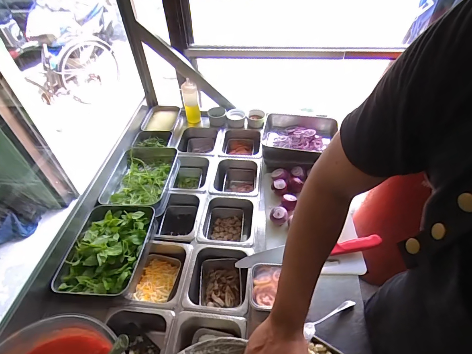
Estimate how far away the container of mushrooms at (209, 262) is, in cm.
74.9
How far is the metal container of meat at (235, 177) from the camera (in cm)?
99.8
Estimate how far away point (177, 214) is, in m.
0.838
